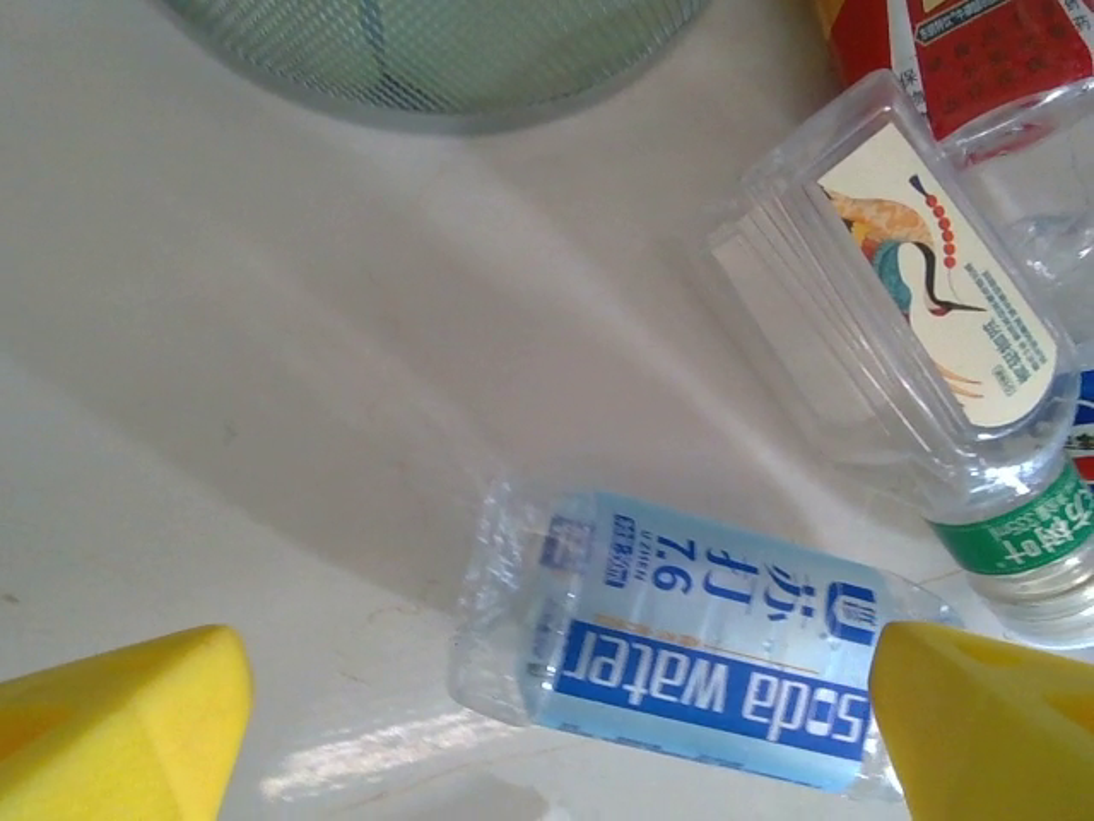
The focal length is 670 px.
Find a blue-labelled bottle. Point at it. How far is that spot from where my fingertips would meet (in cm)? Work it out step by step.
Where the fingertips would meet: at (559, 659), depth ≈ 9.4 cm
Blue-labelled bottle: at (633, 623), depth ≈ 14.6 cm
Forward = object depth - fingertip depth = 14.6 - 9.4 = 5.2 cm
Right of the fingertips ≈ 1.7 cm
Down from the fingertips ≈ 1.2 cm
Distance = √(forward² + right² + down²) = √(5.2² + 1.7² + 1.2²) = 5.6 cm
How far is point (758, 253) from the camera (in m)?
0.17
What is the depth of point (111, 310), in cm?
18.7
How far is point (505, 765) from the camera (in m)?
0.20
